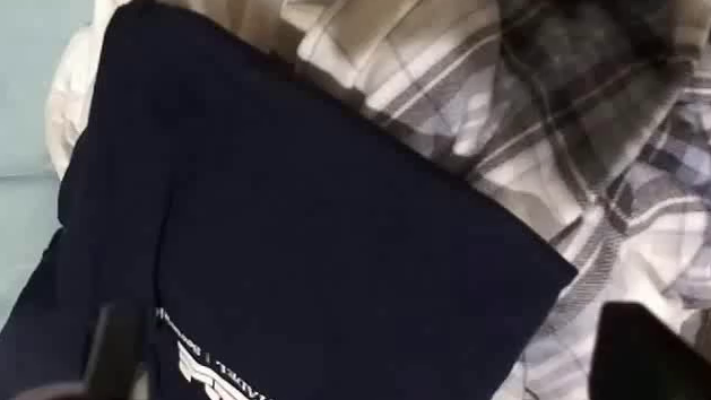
Question: which is nearer, the spot at pixel (43, 328) or the crumpled grey-and-white plaid garment @ (578, 71)
Answer: The crumpled grey-and-white plaid garment @ (578, 71)

